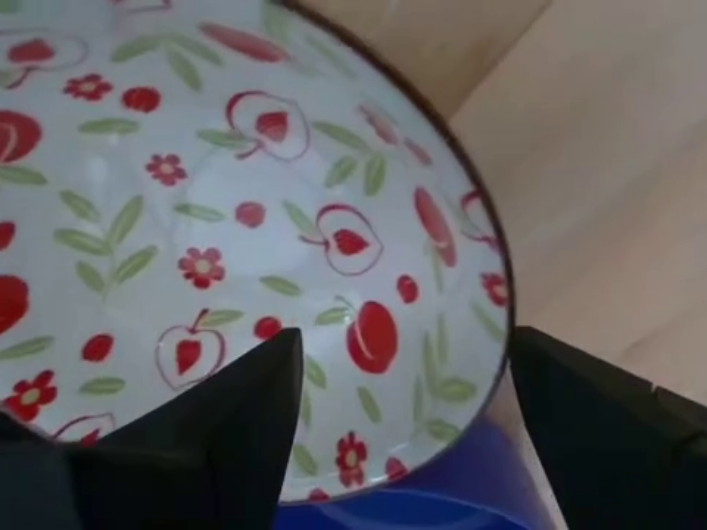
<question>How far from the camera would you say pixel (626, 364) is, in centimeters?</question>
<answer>That's 15.5 cm.</answer>
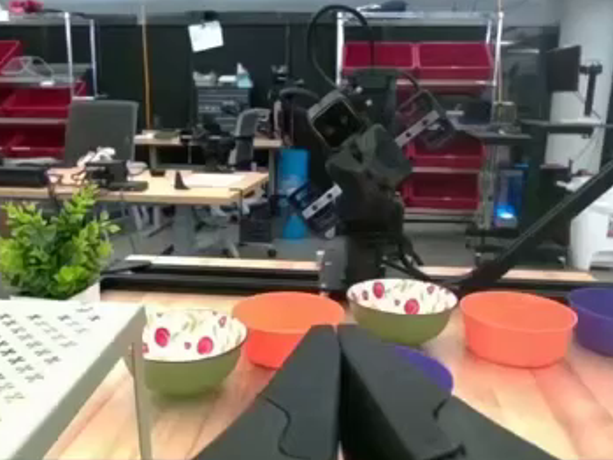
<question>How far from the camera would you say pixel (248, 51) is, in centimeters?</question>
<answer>That's 504.2 cm.</answer>
